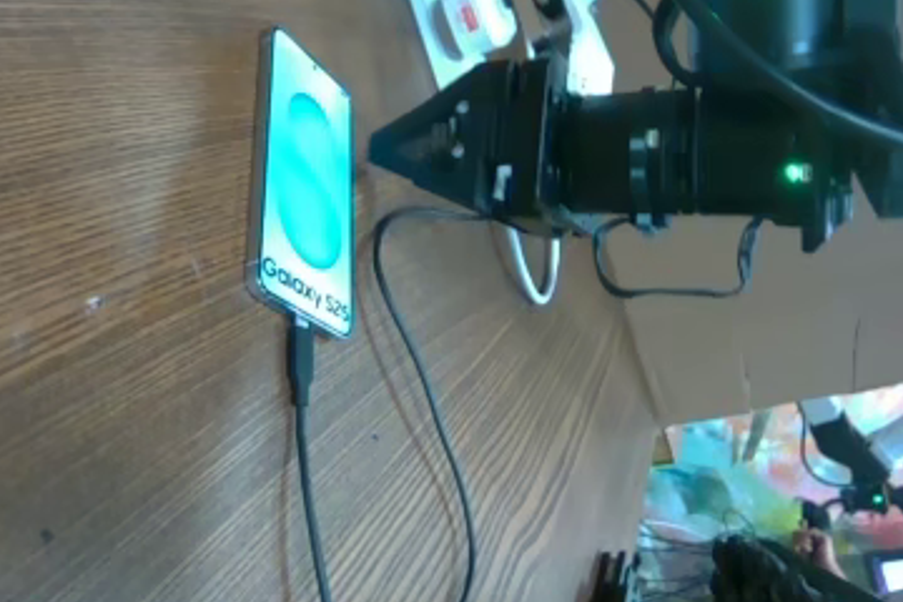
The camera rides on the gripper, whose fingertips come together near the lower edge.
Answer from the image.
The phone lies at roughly 14.7 inches from the camera.
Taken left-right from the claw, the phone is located 0.9 inches to the left.
